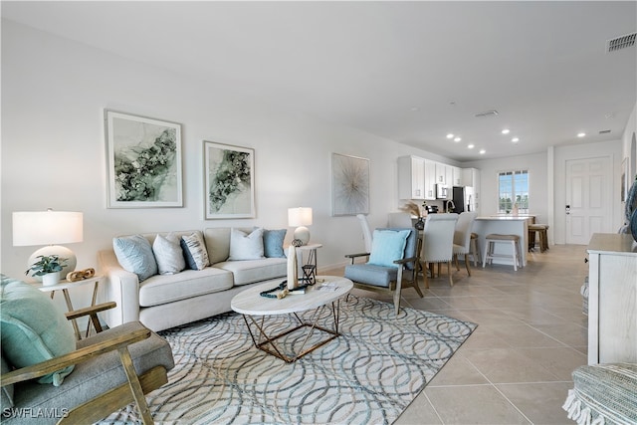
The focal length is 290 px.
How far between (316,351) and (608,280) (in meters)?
1.82

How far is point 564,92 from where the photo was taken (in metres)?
3.89

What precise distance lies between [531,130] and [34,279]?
26.0ft

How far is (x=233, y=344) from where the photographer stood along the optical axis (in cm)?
238

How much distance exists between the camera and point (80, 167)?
106 inches

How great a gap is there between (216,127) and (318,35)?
1801mm

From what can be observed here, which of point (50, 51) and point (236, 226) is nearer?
point (50, 51)

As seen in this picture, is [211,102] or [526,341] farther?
[211,102]

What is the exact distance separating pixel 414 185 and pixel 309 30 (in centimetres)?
493

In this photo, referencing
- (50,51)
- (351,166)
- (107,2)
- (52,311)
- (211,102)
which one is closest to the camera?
(52,311)

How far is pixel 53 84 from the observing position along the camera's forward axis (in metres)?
2.58

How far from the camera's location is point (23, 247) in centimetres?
243

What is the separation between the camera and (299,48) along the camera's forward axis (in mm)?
2803

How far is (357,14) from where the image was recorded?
233cm

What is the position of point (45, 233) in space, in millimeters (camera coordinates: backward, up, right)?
(-2146, -156, -2043)

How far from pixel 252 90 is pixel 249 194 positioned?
1.39 m

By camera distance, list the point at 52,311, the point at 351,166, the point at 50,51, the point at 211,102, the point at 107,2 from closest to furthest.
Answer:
the point at 52,311
the point at 107,2
the point at 50,51
the point at 211,102
the point at 351,166

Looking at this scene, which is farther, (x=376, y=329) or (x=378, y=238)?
(x=378, y=238)

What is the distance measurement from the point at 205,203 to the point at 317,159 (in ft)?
7.07

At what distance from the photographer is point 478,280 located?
4.28 m

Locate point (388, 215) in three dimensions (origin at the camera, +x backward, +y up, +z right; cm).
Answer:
(-659, -7, 161)

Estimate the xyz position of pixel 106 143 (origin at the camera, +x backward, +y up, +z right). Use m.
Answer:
(-2.84, 0.68, -2.10)

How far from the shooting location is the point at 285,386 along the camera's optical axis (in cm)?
179
